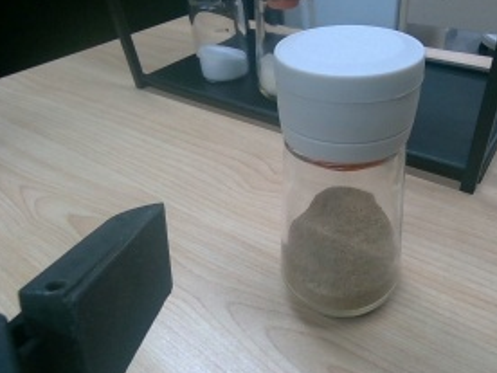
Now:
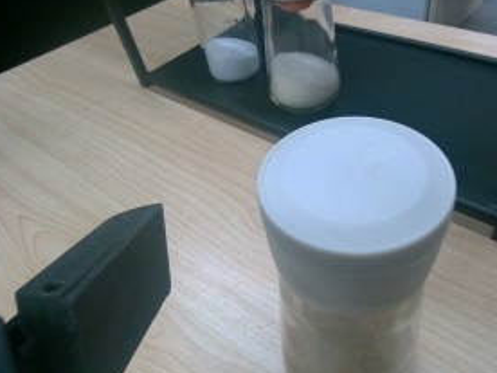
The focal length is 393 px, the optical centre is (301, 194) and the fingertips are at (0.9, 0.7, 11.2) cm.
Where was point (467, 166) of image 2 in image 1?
[433, 137]
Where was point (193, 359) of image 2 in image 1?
[196, 286]
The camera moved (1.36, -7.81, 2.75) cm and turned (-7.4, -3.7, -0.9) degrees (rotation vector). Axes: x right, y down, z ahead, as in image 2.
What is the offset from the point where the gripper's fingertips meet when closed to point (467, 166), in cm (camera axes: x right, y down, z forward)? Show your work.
Same point in image 1: (433, 137)
Lens distortion: small
With the camera's turn undone = (433, 137) rotated by (7.4, 3.7, 0.9) degrees = (467, 84)
Disparity in y = 84 - 166 = -82 px
Pixels from centre = 84 - 194 = -110 px
Depth = (focal length · move down - pixels from centre · move ahead) / disparity = (393 · (-7.81) - (-110) · 2.75) / (-82) = (-3069.33 - (-302.5)) / (-82) = -2766.83 / (-82) = 33.7 cm
Right of the camera = (x - centre x) · depth / focal length = (467 - 301) · 33.7 / 393 = 14.2 cm
Down from the camera = (y - centre y) · depth / focal length = (166 - 194) · 33.7 / 393 = -2.4 cm
Offset = (right, down, depth) - fingertips = (14.2, -2.4, 33.7) - (0.9, 0.7, 11.2) = (13.3, -3.1, 22.5) cm
If I closed now, would that point be between the fingertips? no
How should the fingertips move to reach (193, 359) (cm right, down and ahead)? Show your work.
Same point in image 1: (196, 286)
Lens distortion: small
With the camera's turn undone = (196, 286) rotated by (7.4, 3.7, 0.9) degrees = (224, 231)
Disparity in y = 231 - 359 = -128 px
Pixels from centre = 231 - 194 = 37 px
Depth = (focal length · move down - pixels from centre · move ahead) / disparity = (393 · (-7.81) - 37 · 2.75) / (-128) = (-3069.33 - 101.75) / (-128) = -3171.08 / (-128) = 24.8 cm
Right of the camera = (x - centre x) · depth / focal length = (193 - 301) · 24.8 / 393 = -6.8 cm
Down from the camera = (y - centre y) · depth / focal length = (359 - 194) · 24.8 / 393 = 10.4 cm
Offset = (right, down, depth) - fingertips = (-6.8, 10.4, 24.8) - (0.9, 0.7, 11.2) = (-7.7, 9.7, 13.6) cm
If I closed now, would that point be between the fingertips? no
